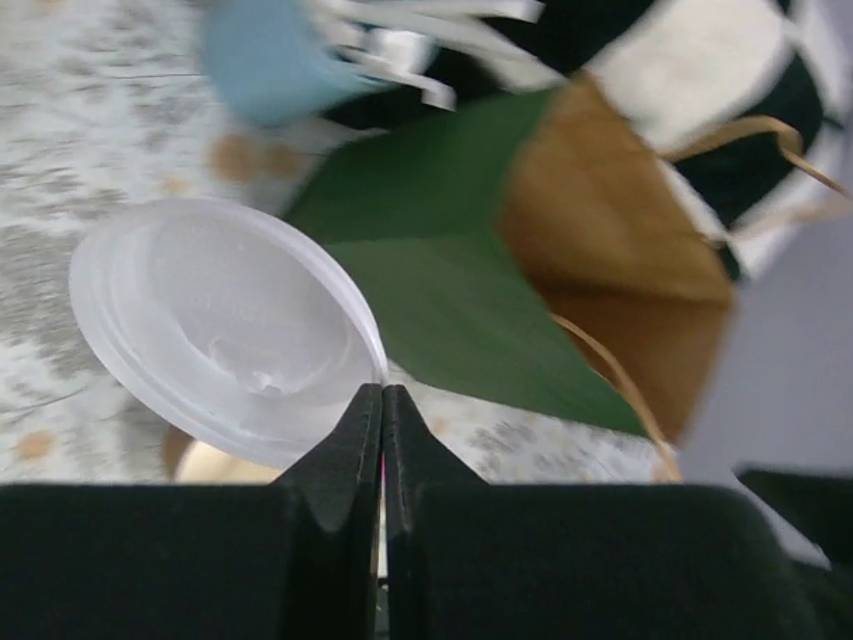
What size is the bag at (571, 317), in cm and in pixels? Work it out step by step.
Physical size ~ 24.9 cm
Edge pixels: (422, 121), (664, 440)
Size in pixels = sqrt((664 - 422)**2 + (440 - 121)**2) = 400 px
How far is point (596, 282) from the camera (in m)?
0.461
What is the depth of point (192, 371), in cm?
18.9
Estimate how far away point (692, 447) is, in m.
0.935
